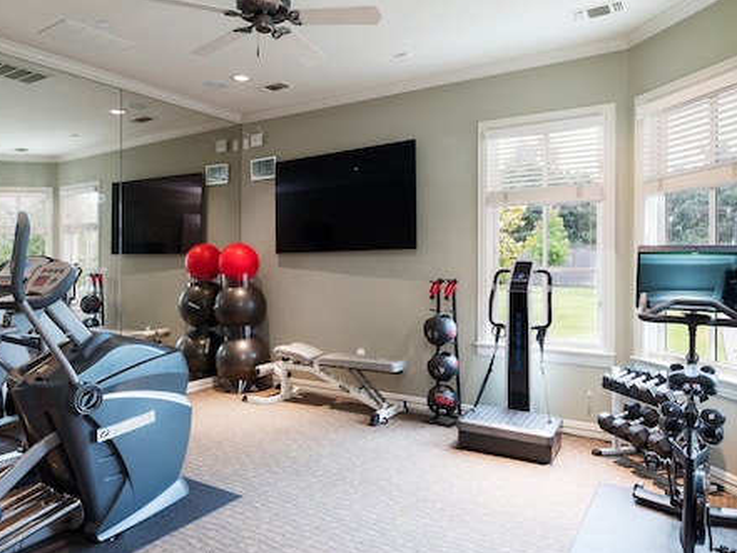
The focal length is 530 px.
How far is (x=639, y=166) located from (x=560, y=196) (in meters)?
0.62

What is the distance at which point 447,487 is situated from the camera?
343 centimetres

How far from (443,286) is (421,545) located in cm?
272

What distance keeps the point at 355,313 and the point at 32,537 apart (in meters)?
3.59

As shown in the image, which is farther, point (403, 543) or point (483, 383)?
point (483, 383)

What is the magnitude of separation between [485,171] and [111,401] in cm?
371

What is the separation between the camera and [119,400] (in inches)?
103

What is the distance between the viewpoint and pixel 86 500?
2543 millimetres

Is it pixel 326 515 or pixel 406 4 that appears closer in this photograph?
pixel 326 515

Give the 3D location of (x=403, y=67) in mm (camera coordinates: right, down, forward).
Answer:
(310, -1924, 4950)

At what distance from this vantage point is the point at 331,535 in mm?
2762

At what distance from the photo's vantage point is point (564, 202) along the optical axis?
4.61m

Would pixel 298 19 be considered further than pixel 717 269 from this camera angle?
Yes

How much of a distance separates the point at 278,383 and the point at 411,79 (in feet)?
11.8

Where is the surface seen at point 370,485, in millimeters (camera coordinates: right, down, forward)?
(4, 1375, 3431)

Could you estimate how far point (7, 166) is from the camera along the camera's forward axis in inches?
181

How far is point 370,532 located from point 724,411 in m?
2.45

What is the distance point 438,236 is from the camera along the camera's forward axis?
5159mm

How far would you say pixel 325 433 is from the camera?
178 inches

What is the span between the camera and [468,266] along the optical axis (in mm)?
5003

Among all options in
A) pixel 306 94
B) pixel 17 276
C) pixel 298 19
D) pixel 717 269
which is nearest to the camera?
pixel 17 276

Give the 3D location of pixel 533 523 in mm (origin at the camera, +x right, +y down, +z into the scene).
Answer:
(911, 1378, 2957)

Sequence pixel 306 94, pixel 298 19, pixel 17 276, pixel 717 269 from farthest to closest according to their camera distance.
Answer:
1. pixel 306 94
2. pixel 298 19
3. pixel 717 269
4. pixel 17 276
